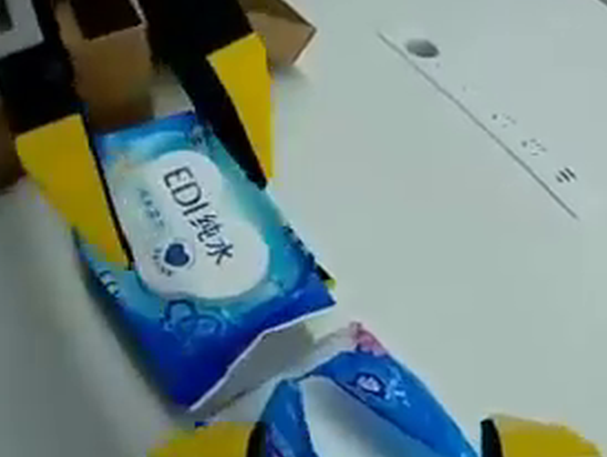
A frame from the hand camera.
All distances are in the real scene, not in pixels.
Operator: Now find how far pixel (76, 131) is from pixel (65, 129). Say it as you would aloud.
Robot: three millimetres
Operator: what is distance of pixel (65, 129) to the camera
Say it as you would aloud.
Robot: one hundred sixteen millimetres
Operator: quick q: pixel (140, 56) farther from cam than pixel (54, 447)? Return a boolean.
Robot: true
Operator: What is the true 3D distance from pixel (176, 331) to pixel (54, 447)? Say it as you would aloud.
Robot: one hundred five millimetres
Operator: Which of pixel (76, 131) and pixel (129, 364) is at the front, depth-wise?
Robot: pixel (76, 131)
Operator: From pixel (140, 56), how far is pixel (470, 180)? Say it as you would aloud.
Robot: two hundred seventy-six millimetres
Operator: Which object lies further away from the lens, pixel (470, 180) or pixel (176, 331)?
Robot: pixel (470, 180)
